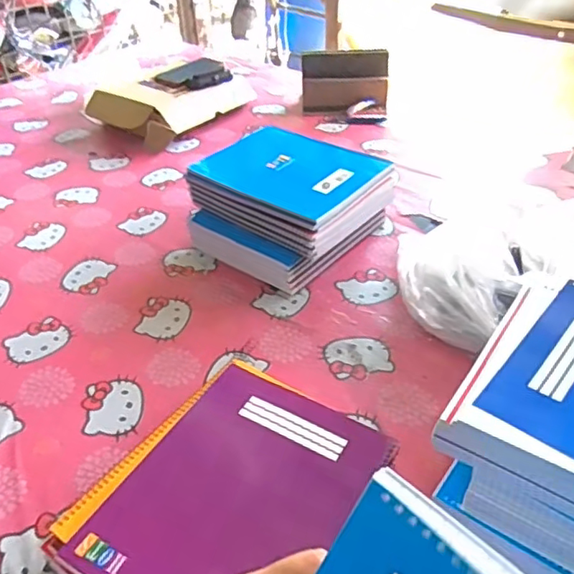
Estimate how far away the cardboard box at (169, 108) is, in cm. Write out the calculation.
Edge pixels: (98, 121), (244, 77)
Actual size ≈ 35.3 cm
Size in pixels = √((244 - 98)² + (121 - 77)²) = 152 px
Focal length ≈ 570 px
Distance = focal length × actual size / size in pixels = 570 × 35.3 / 152 = 132.4 cm
